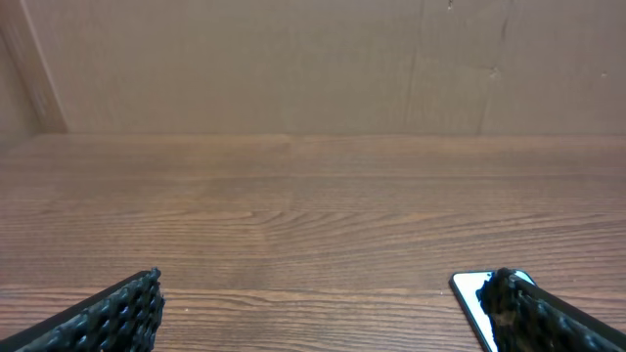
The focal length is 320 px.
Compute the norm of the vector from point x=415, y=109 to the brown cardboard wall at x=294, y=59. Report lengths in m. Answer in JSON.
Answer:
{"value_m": 0.240}
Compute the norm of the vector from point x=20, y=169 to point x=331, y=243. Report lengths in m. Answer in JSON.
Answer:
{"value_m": 0.520}
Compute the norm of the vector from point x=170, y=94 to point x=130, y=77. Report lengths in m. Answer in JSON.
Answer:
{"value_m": 0.074}
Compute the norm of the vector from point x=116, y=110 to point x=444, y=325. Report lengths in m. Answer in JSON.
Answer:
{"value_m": 0.644}
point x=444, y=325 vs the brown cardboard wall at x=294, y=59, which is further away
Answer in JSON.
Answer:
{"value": "brown cardboard wall at x=294, y=59"}
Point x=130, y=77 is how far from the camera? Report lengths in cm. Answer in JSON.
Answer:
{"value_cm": 57.2}
